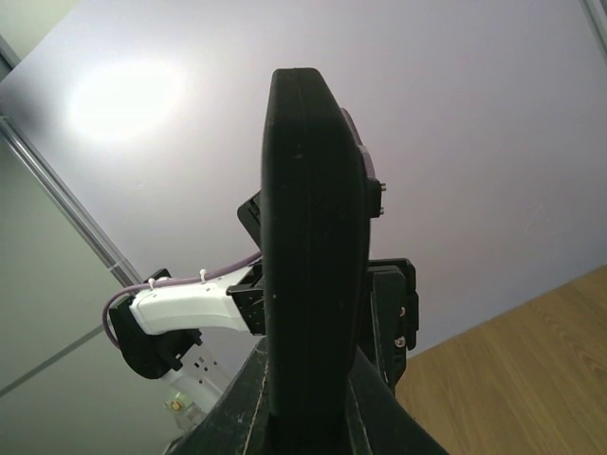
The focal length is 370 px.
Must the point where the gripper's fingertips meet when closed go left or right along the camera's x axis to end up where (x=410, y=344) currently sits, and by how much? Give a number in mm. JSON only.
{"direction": "right", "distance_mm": 71}

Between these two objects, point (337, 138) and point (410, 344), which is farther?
point (410, 344)

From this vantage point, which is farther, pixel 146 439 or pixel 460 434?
pixel 146 439

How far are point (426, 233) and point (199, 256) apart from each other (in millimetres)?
484

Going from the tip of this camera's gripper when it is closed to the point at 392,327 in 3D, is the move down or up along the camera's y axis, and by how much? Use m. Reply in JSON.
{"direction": "down", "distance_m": 0.020}

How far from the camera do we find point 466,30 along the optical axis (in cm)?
63.0

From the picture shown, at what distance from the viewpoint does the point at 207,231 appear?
2.605ft

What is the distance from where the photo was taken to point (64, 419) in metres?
1.027

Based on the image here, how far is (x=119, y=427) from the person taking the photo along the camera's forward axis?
1.013 m

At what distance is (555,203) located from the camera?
0.704 metres

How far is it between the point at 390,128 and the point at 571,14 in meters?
0.337

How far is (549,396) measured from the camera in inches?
20.51

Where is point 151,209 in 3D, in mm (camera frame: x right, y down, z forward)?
(-328, -43, 790)

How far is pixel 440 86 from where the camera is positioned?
661 mm

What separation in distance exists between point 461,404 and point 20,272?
1.000 meters

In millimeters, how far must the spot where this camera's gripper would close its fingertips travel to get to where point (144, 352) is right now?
451

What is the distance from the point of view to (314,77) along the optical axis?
0.250ft

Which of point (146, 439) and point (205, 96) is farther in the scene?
point (146, 439)

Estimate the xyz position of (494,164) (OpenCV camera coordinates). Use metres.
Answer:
(0.356, -0.121, 0.693)

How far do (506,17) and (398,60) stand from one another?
18.6cm

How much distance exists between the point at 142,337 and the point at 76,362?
66.0 centimetres

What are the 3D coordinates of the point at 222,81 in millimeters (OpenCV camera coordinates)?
(-155, -277, 693)

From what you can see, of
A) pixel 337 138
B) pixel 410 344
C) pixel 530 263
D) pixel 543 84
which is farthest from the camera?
pixel 530 263

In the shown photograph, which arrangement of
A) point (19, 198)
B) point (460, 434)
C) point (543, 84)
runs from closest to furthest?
1. point (460, 434)
2. point (543, 84)
3. point (19, 198)

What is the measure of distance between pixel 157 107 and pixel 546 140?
734 mm

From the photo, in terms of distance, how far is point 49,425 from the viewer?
103.8 cm

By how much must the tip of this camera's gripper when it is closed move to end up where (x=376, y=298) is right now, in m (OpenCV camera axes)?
(0.041, 0.007, 0.119)
